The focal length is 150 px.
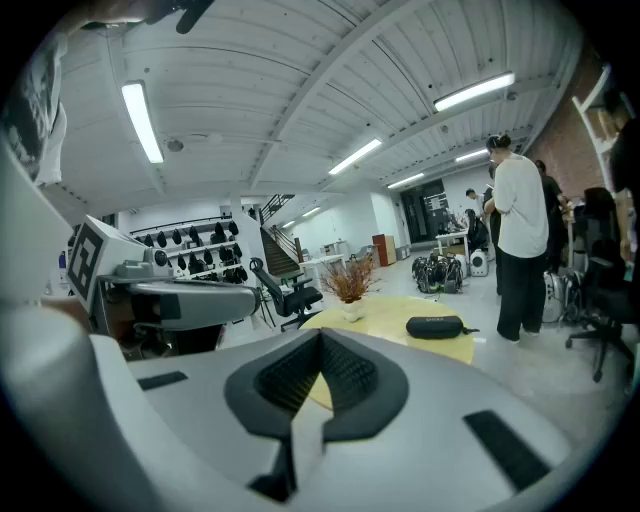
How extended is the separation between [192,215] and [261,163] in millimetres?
3695

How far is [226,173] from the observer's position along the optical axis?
2.590 metres

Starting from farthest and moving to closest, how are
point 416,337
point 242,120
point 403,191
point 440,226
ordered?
point 403,191 > point 440,226 > point 242,120 > point 416,337

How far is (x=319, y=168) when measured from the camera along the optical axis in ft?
10.702

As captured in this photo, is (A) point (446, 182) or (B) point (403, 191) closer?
(A) point (446, 182)

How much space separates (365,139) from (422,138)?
1344 millimetres

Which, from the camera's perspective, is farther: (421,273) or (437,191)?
(437,191)

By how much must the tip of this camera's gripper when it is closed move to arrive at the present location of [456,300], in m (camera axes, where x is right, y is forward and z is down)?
(1.721, 1.352, 0.554)

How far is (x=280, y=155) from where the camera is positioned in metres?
2.464

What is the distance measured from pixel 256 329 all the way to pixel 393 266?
373.2 centimetres

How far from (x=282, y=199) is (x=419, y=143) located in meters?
4.358

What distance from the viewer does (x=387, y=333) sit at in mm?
423

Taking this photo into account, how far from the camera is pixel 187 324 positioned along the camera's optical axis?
80 millimetres

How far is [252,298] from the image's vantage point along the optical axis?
0.368 ft

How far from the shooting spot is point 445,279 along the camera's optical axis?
5.638 feet

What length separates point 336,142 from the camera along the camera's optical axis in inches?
94.59

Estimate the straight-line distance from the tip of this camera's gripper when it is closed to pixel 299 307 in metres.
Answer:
1.784

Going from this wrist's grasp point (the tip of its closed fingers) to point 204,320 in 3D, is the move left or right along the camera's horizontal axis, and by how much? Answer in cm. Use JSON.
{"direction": "left", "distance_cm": 7.6}

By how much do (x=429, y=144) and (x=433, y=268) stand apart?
2.927m

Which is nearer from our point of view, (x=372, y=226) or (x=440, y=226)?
(x=440, y=226)

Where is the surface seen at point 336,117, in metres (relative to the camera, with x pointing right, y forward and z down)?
(0.250, 1.791, -1.996)

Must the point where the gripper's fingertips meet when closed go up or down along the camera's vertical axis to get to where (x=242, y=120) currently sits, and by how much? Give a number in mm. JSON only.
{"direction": "up", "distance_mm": 1810}

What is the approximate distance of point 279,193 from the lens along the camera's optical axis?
364.9 cm

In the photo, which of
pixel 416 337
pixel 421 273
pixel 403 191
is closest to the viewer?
pixel 416 337

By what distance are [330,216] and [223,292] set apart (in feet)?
16.392

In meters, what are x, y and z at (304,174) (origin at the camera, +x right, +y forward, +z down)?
(-0.367, 3.414, -1.883)

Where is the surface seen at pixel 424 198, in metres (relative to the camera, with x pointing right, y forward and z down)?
(3.436, 4.218, -1.760)
